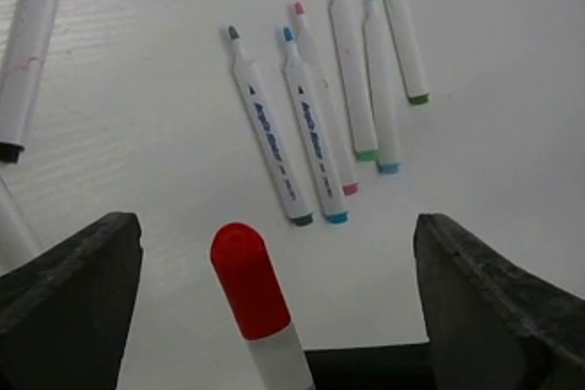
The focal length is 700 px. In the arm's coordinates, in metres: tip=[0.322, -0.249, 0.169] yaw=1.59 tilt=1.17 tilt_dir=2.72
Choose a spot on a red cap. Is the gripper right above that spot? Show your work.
Red cap: at (240, 257)
Going straight down, the gripper lands at: (243, 223)
Gap right in the picture ≈ -0.001 m
Gap up in the picture ≈ -0.008 m
Picture right, in the arm's axes = (cos(yaw), sin(yaw)) = (cos(1.59), sin(1.59)) = (-0.019, 1.000)
Picture up, in the arm's axes = (-sin(yaw), cos(yaw)) = (-1.000, -0.019)
Move = gap right * picture right + gap up * picture up = -0.001 * (-0.019, 1.000) + (-0.008) * (-1.000, -0.019) = (0.008, -0.001) m
New position = tip + move = (0.322, -0.249) + (0.008, -0.001) = (0.330, -0.250) m
Distance to move = sqrt(0.008^2 + (-0.001)^2) = 0.008 m
Lined up (within 0.02 m)? 0.008 < 0.02, so yes
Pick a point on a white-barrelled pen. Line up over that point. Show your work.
White-barrelled pen: at (378, 57)
Going straight down, the gripper lands at: (243, 223)
Gap right in the picture ≈ 0.218 m
Gap up in the picture ≈ 0.093 m
Picture right, in the arm's axes = (cos(yaw), sin(yaw)) = (cos(1.59), sin(1.59)) = (-0.019, 1.000)
Picture up, in the arm's axes = (-sin(yaw), cos(yaw)) = (-1.000, -0.019)
Move = gap right * picture right + gap up * picture up = 0.218 * (-0.019, 1.000) + 0.093 * (-1.000, -0.019) = (-0.097, 0.216) m
New position = tip + move = (0.322, -0.249) + (-0.097, 0.216) = (0.225, -0.033) m
Distance to move = sqrt((-0.097)^2 + 0.216^2) = 0.237 m
Lined up before the move (within 0.02 m)? 0.237 >= 0.02, so no
